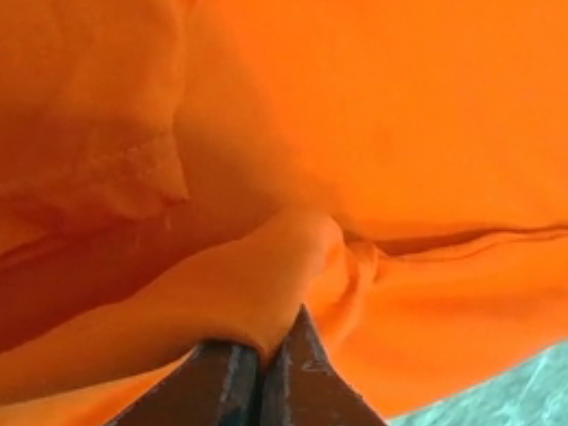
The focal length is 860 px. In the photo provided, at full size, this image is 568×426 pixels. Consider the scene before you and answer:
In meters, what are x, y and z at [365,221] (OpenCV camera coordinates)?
(0.030, 0.003, 0.311)

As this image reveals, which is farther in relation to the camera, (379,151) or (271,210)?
(379,151)

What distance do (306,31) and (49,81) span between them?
0.085 metres

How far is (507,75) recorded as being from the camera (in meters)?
0.329

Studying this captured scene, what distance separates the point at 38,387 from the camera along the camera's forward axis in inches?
7.47

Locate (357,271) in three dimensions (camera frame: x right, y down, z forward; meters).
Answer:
(0.026, 0.021, 0.306)

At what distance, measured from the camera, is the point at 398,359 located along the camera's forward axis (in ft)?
1.151

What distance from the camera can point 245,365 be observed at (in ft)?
0.355

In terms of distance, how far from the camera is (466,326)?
37.2cm

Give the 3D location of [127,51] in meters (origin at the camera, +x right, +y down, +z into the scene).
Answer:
(-0.038, -0.040, 0.212)

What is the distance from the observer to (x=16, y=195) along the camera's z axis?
21.3cm

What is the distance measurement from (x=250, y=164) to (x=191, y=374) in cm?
16.1

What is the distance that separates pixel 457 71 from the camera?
0.309 m

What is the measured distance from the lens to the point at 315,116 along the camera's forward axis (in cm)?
27.5

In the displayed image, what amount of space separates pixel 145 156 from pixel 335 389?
0.456 ft

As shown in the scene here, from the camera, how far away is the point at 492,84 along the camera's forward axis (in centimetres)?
32.5

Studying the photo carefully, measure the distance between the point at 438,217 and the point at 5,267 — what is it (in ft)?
0.577

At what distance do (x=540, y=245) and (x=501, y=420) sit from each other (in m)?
0.108

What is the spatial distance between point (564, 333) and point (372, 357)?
13.7 cm
